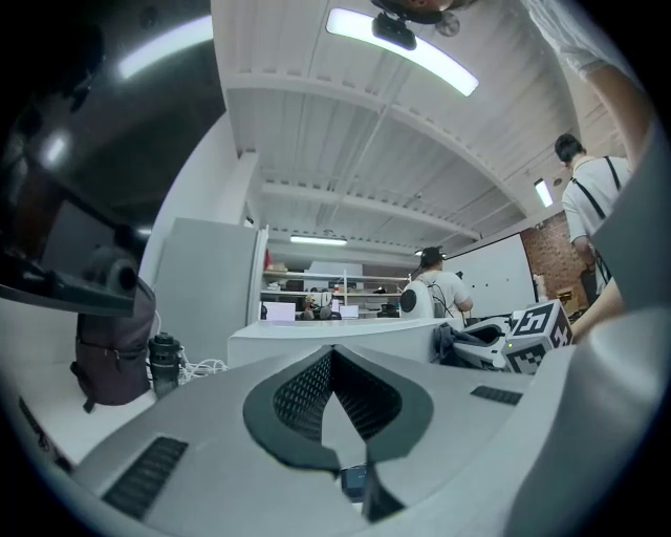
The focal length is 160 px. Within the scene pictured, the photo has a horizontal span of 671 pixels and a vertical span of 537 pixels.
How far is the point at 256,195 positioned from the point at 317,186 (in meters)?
0.980

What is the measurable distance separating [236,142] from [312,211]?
1797mm

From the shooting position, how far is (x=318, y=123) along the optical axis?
4.584 feet

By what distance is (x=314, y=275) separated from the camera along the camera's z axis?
3546 mm

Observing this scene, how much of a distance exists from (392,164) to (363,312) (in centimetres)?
327.9

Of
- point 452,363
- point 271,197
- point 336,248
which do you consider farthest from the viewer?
point 336,248

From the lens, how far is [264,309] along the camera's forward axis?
237.0cm

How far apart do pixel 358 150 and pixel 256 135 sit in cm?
125.5

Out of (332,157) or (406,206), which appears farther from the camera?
(406,206)

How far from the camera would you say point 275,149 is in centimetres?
166.6

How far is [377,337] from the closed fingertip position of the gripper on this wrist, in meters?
0.147

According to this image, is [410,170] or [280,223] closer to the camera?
[410,170]

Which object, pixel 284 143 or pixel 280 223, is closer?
pixel 284 143

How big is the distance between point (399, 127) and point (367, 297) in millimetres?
3733

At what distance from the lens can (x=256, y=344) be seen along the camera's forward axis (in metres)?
0.176

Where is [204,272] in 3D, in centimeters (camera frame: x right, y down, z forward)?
(-65.6, 3.0, 66.5)

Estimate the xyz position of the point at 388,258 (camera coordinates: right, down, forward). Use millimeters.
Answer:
(1546, -225, 4457)

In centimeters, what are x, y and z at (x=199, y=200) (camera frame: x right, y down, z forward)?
(-104.8, -50.7, 95.0)

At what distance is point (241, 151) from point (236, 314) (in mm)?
2069

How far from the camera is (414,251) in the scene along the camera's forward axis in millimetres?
4478

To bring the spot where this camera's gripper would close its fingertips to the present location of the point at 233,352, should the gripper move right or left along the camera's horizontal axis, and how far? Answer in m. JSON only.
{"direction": "left", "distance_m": 0.138}

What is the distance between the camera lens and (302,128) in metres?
1.442

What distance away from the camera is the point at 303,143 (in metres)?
1.635

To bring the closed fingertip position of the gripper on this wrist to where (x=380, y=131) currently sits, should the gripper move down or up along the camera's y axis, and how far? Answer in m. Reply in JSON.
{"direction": "up", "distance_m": 1.652}

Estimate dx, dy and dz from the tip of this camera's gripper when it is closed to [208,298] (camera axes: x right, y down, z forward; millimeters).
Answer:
(-630, 104, 536)

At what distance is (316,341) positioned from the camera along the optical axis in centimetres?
18.9

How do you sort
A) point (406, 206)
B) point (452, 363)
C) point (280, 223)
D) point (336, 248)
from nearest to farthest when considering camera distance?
1. point (452, 363)
2. point (406, 206)
3. point (280, 223)
4. point (336, 248)
